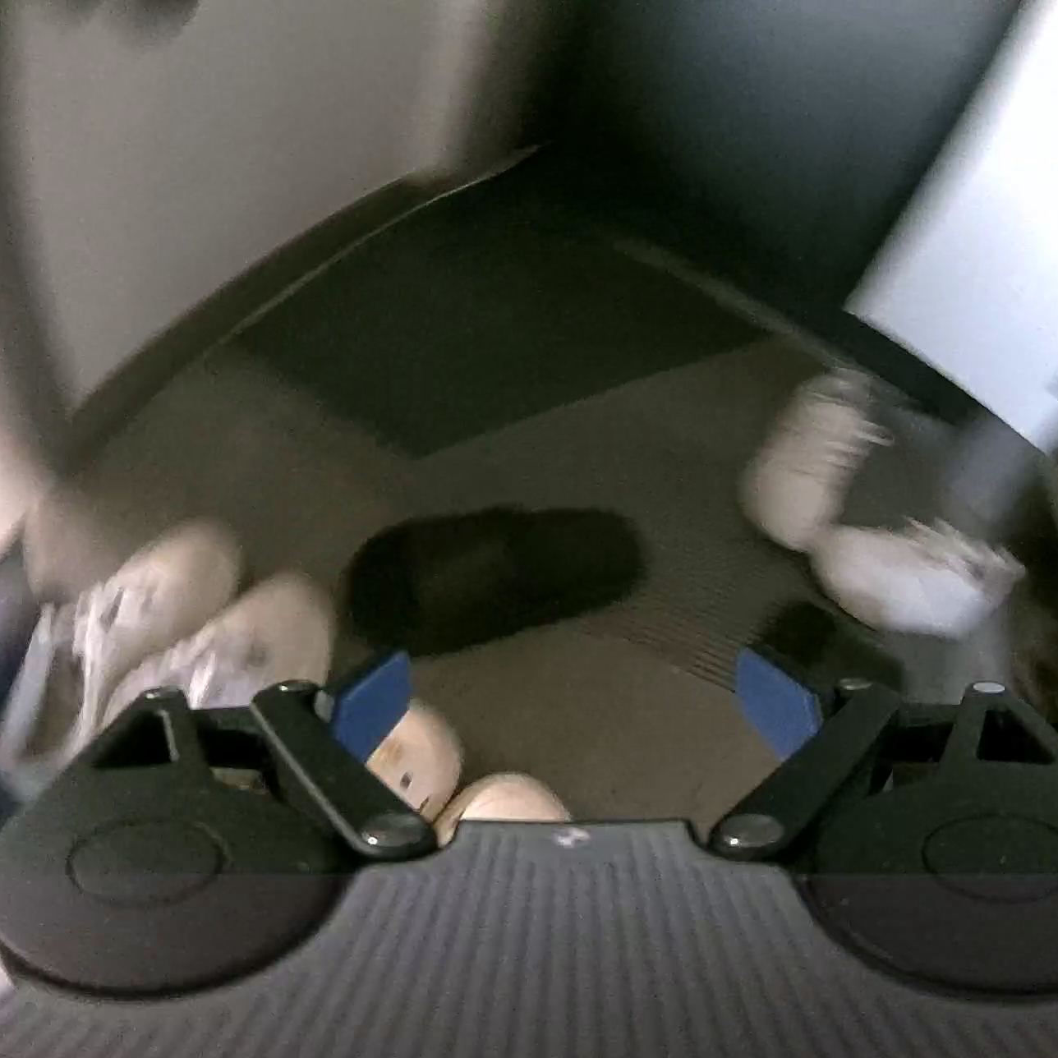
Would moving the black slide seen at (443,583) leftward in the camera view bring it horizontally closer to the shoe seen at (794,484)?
No

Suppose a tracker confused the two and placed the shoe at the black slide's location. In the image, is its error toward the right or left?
Left

